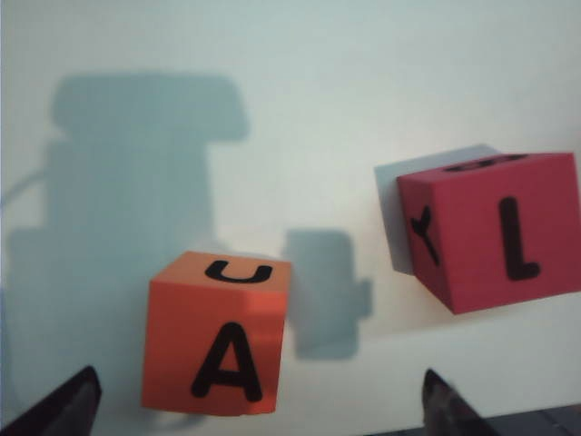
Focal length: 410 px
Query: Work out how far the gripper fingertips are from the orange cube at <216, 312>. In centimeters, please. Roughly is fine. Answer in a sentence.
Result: The orange cube at <216, 312> is 6cm away.
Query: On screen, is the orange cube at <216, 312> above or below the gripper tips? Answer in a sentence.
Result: In the camera image, the orange cube at <216, 312> is above the gripper tips.
